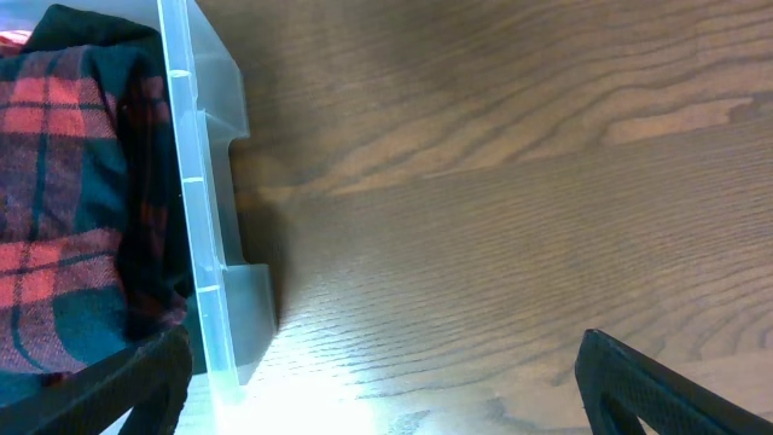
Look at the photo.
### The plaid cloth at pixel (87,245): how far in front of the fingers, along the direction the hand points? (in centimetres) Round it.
6 centimetres

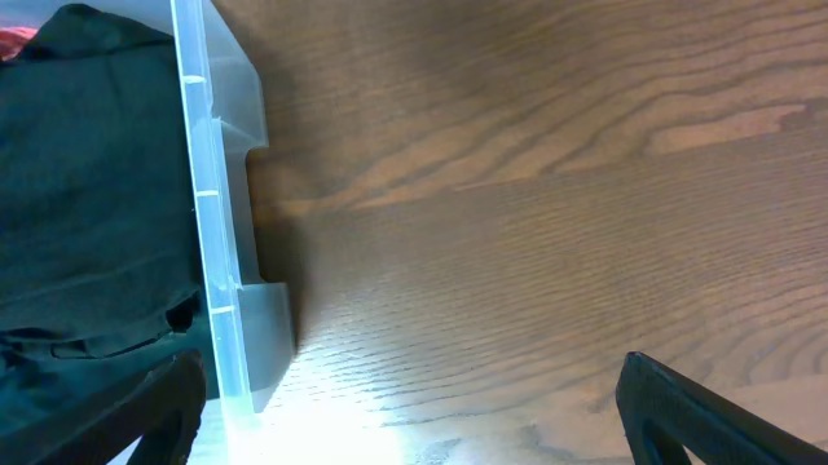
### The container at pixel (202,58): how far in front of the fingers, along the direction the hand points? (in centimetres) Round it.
13 centimetres

